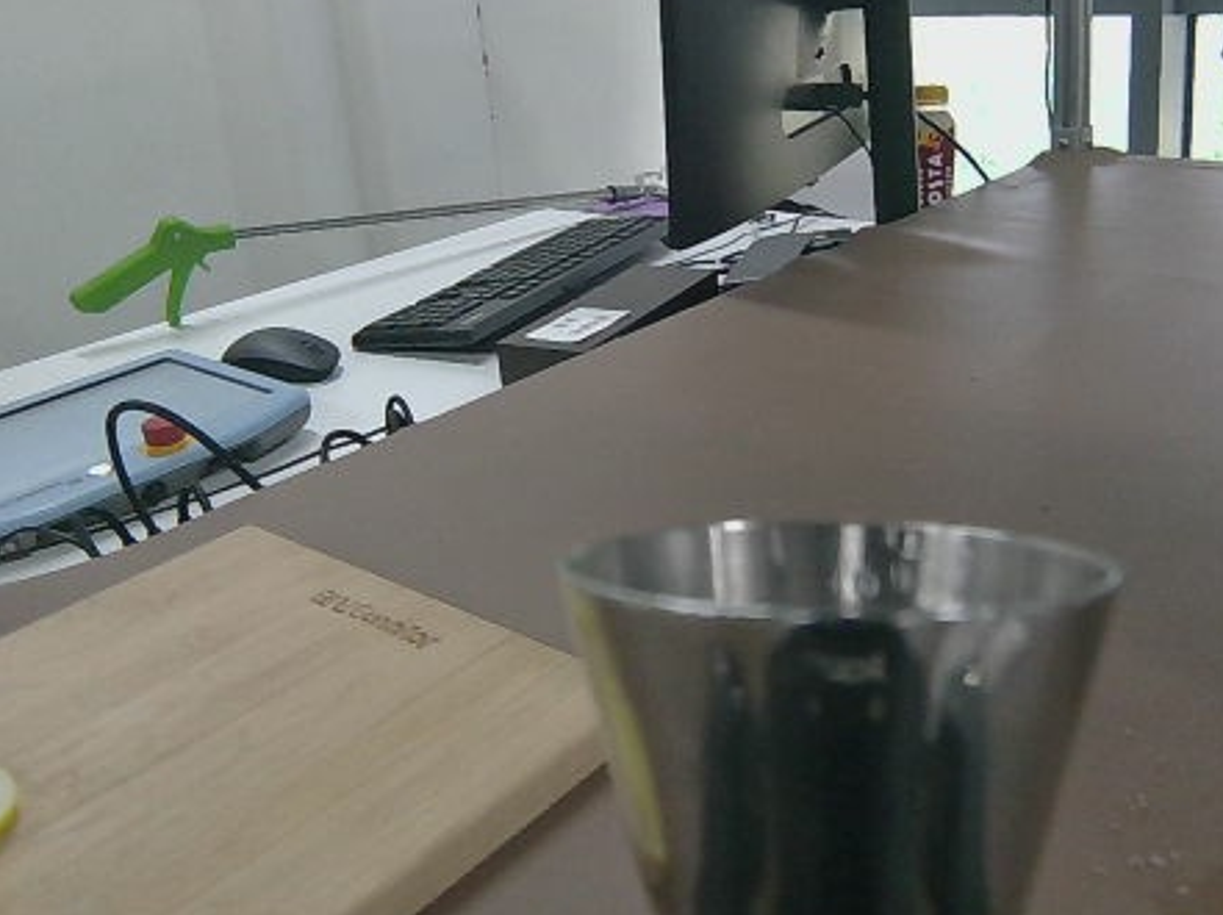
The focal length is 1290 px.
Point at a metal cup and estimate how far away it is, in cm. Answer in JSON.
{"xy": [844, 702], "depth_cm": 13.1}
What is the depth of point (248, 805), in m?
0.395
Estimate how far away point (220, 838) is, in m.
0.380
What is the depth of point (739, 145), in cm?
101.3
